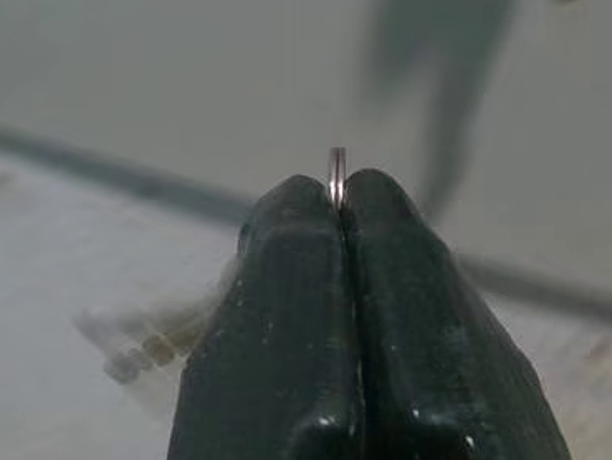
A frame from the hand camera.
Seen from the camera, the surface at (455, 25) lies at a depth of 13 cm.
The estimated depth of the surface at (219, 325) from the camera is 7 cm.
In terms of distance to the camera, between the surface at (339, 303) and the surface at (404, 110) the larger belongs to the surface at (404, 110).
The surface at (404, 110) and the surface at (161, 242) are 8 cm apart.
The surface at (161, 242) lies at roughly 19 cm from the camera.
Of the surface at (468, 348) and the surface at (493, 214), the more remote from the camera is the surface at (493, 214).
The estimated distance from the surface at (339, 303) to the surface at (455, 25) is 9 cm.
